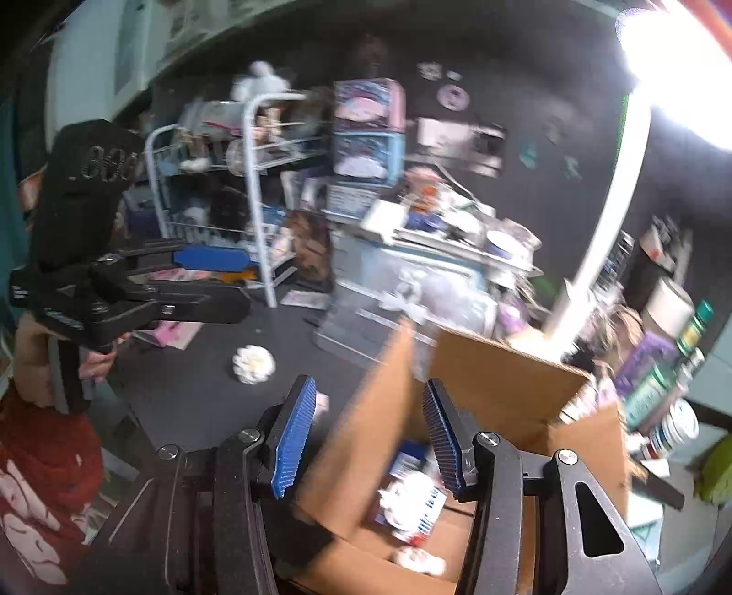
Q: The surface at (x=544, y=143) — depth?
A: 35.4 cm, roughly.
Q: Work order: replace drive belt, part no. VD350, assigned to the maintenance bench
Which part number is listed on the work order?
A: VD350
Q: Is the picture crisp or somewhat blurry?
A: Somewhat blurry
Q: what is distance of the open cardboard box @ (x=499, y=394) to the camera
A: I'd say 20.8 cm.
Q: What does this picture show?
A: A cluttered dark desk with shelves, bottles and an open box, seen past a gripper's two fingers, while a person at the left holds another black gripper.
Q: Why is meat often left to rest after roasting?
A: Resting helps the meat keep more of its juices when it is cut.
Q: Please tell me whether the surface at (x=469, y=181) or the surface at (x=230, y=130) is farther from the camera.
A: That would be the surface at (x=469, y=181).
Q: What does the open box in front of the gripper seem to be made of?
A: It seems to be made of brown cardboard.
